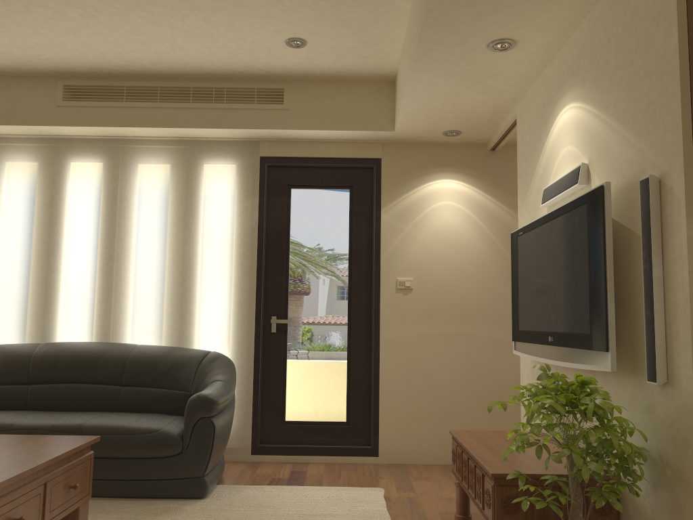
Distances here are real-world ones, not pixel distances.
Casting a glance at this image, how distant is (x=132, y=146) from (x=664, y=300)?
420cm

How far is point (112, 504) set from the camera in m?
3.60

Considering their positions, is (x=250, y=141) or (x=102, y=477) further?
(x=250, y=141)

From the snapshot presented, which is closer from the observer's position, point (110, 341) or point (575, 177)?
point (575, 177)

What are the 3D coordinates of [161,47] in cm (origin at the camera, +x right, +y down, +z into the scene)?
(-129, -149, 420)

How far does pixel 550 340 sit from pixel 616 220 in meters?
0.74

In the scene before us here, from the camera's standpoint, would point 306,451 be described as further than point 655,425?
Yes

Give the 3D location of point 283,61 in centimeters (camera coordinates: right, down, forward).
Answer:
(-46, -145, 441)

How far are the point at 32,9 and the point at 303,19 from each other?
1.67 metres

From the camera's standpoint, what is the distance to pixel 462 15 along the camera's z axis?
2926 mm

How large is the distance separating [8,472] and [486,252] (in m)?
3.65

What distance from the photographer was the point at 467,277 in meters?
4.89

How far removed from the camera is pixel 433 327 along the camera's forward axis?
4.85 metres

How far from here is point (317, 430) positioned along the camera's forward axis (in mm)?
4788

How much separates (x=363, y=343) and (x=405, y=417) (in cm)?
67

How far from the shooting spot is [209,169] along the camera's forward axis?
4963 mm

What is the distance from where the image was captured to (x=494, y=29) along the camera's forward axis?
3056mm

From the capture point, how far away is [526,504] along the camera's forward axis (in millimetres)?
2154

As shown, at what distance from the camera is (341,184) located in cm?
500

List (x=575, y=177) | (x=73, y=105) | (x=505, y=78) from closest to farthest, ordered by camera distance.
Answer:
1. (x=575, y=177)
2. (x=505, y=78)
3. (x=73, y=105)

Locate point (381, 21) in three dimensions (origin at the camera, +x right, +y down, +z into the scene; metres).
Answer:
(0.22, -1.51, 3.79)

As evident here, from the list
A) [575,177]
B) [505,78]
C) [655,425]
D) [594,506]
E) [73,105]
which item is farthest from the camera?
[73,105]

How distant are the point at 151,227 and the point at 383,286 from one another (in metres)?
1.95
